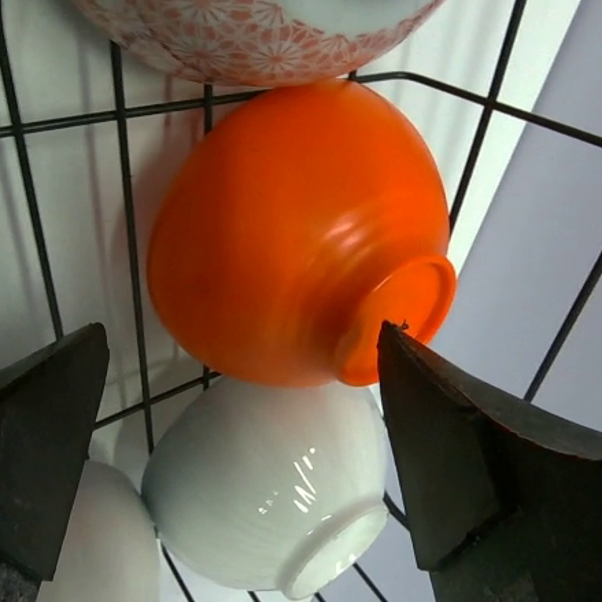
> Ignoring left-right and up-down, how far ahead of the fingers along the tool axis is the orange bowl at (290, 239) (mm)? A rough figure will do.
17 millimeters
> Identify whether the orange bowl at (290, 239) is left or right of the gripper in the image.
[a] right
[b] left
a
